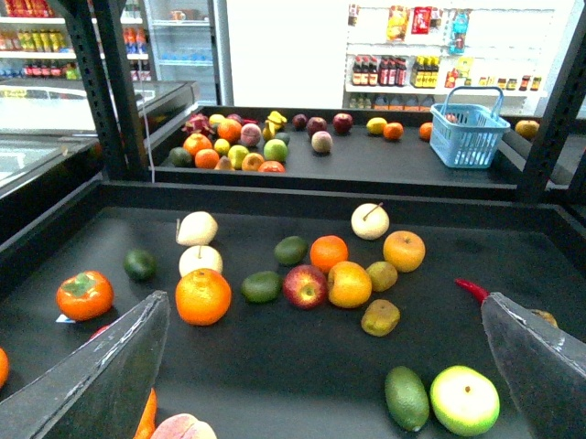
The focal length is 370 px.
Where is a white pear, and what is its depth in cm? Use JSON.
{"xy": [198, 256], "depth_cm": 72.1}
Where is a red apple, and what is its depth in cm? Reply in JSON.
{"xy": [304, 283], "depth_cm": 66.2}
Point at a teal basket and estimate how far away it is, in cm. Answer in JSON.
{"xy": [464, 141], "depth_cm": 131.0}
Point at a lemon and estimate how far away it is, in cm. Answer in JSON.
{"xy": [377, 123], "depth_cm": 169.5}
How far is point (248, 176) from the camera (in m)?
1.095
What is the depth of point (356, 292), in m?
0.660
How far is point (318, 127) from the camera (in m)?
1.656
